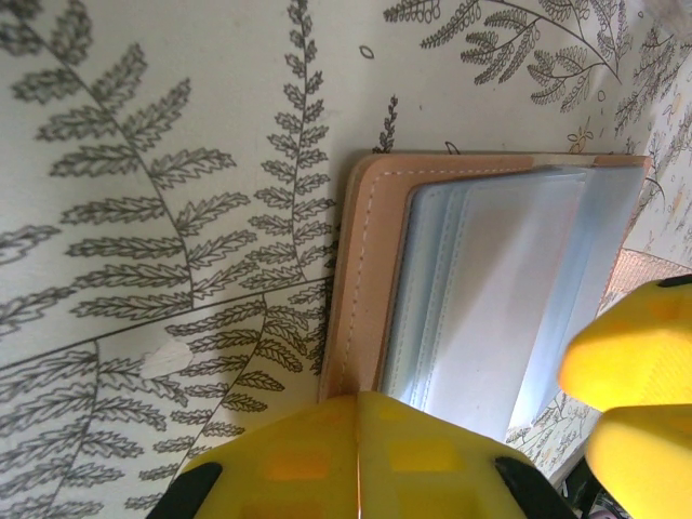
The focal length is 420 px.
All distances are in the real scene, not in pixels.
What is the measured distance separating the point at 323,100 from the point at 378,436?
0.06m

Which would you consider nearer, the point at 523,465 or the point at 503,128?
the point at 523,465

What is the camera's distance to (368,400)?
0.08 meters

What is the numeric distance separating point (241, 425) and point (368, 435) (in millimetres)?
24

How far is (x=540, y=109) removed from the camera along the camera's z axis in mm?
110

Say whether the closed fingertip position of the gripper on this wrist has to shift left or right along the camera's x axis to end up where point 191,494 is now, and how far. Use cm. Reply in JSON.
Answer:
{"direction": "left", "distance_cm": 2.3}

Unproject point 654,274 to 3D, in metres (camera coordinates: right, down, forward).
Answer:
(0.201, 0.009, 0.275)

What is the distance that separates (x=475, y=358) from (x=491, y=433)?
4.1cm

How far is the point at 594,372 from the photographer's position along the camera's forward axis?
107 mm

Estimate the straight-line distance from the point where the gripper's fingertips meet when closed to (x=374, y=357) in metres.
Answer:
0.01

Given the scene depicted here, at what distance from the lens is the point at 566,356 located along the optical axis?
4.24 inches

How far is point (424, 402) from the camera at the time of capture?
0.338ft

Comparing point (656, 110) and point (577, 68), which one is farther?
point (656, 110)

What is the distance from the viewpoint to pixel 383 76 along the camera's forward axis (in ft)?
0.23

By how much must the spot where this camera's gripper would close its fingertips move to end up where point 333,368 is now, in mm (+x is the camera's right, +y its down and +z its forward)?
(-5, -13, -11)

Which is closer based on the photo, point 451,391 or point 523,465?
point 523,465

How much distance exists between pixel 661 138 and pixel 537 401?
0.438 feet

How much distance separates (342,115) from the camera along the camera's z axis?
69mm

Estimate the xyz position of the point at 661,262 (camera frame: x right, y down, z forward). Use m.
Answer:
(0.209, 0.001, 0.280)

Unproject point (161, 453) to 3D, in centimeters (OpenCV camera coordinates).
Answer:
(-3.1, 3.2, 6.8)

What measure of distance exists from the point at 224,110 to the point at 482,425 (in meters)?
0.12

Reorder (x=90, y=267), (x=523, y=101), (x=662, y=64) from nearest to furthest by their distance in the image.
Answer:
(x=90, y=267) → (x=523, y=101) → (x=662, y=64)

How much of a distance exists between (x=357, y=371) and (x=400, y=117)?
51 mm

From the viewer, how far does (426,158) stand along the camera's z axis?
3.06 inches

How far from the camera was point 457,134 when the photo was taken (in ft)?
0.30

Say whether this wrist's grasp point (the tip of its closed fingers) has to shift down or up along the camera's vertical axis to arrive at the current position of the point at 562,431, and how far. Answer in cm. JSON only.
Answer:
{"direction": "down", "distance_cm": 7.4}

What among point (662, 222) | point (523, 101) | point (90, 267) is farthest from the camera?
point (662, 222)
